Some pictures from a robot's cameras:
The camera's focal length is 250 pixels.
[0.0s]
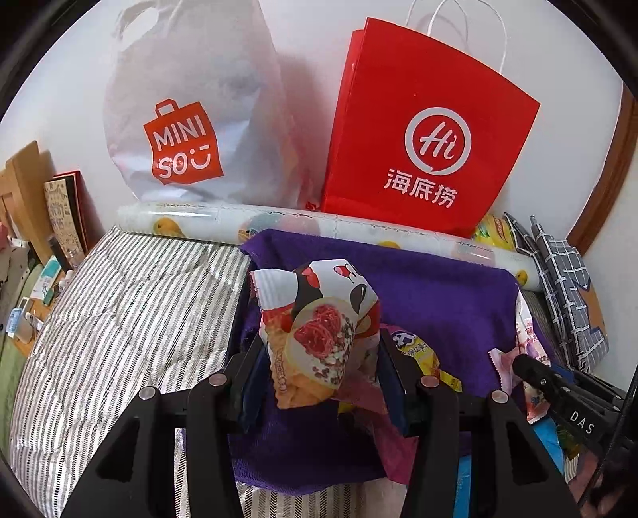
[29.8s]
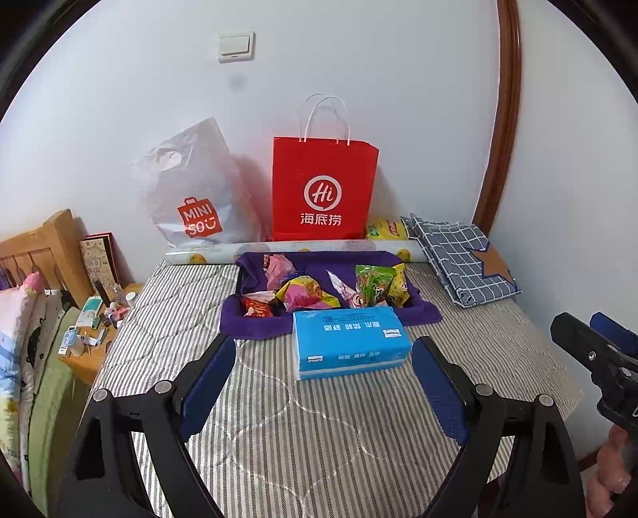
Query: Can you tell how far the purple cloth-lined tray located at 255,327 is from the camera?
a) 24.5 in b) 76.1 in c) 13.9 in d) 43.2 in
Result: c) 13.9 in
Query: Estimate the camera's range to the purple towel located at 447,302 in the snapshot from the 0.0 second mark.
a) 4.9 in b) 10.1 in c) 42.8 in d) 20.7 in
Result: b) 10.1 in
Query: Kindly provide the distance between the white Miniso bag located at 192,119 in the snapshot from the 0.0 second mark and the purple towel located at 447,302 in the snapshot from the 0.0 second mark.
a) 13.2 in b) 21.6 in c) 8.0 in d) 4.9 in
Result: a) 13.2 in
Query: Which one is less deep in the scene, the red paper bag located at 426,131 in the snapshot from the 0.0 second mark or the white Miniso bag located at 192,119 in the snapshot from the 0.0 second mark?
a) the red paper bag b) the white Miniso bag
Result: b) the white Miniso bag
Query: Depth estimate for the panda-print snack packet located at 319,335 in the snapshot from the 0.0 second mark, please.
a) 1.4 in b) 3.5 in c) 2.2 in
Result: b) 3.5 in
